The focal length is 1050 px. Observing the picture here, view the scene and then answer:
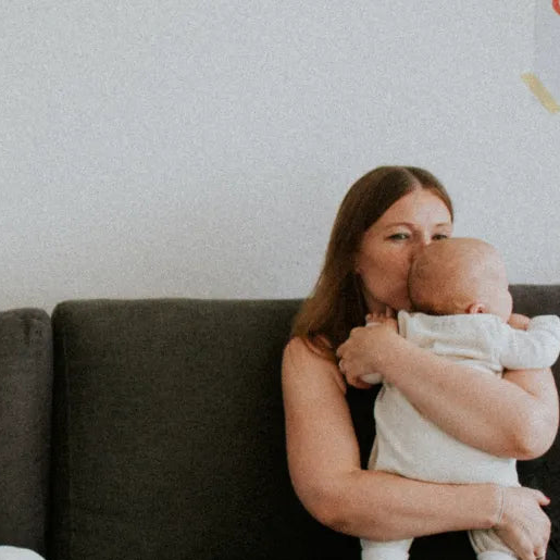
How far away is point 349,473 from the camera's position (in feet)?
5.06

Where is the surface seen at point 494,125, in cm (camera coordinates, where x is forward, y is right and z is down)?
(212, 42, -30)

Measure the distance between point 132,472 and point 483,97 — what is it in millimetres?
1005

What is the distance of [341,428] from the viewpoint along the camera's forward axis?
5.24 ft

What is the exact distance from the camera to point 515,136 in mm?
2125

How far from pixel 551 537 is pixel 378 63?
0.96 m

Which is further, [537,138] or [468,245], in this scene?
[537,138]

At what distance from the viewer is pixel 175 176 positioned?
206cm

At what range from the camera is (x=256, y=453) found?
5.73 ft

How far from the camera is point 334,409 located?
63.5 inches

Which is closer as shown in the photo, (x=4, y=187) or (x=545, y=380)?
(x=545, y=380)

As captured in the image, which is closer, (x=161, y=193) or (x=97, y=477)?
(x=97, y=477)

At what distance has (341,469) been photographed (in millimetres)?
1548

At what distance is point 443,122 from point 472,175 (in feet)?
0.40

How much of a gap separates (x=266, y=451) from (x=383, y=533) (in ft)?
1.03

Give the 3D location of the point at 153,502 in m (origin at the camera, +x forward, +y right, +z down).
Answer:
(1.73, -0.21, 0.37)

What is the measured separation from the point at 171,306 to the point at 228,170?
0.37 m

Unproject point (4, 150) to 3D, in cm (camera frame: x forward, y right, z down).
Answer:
(201, -53, -25)

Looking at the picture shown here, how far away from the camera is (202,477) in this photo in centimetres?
174

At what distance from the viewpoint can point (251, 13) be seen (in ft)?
6.71

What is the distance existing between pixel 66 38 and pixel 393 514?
3.61ft
